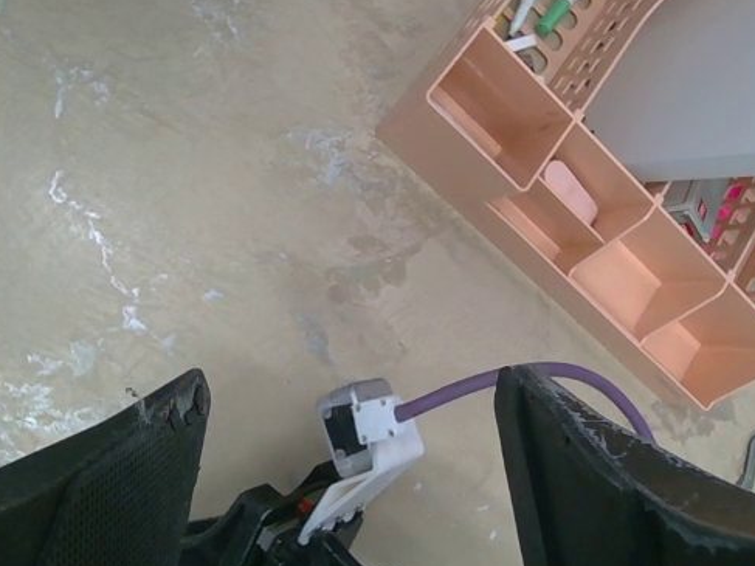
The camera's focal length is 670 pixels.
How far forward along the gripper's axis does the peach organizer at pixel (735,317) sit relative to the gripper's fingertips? 22.3 cm
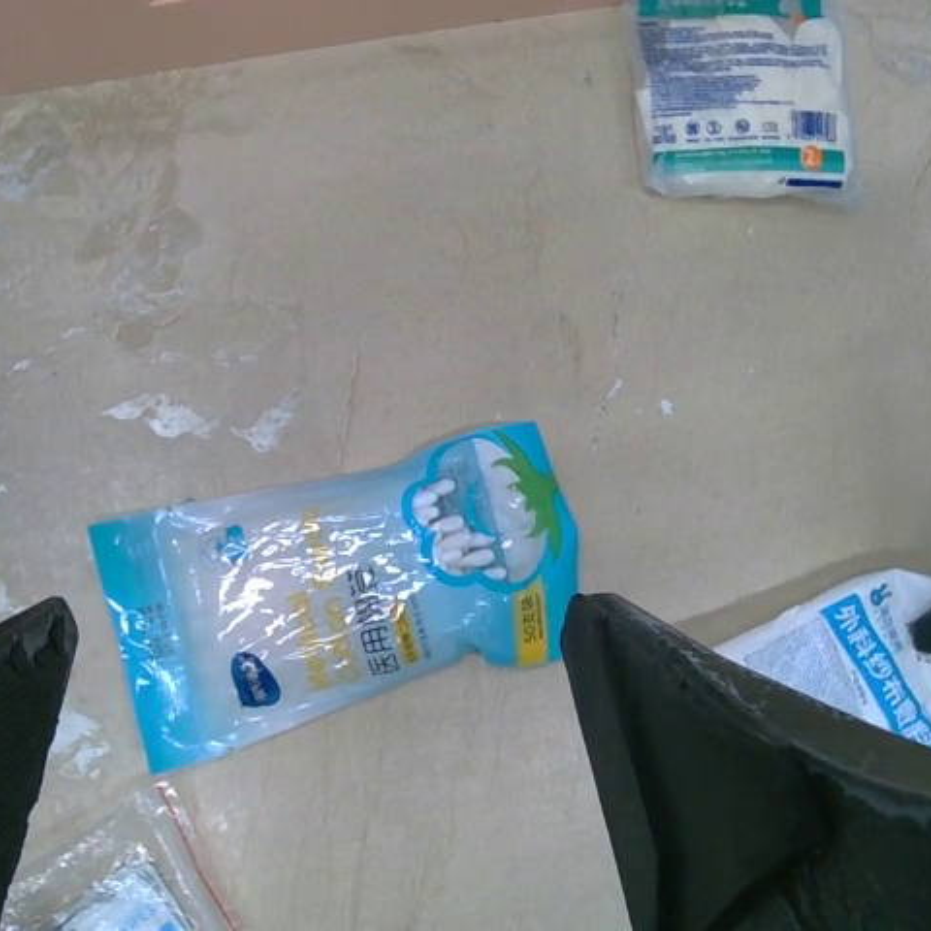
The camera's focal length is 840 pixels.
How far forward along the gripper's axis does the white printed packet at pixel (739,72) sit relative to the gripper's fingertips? 25.6 cm
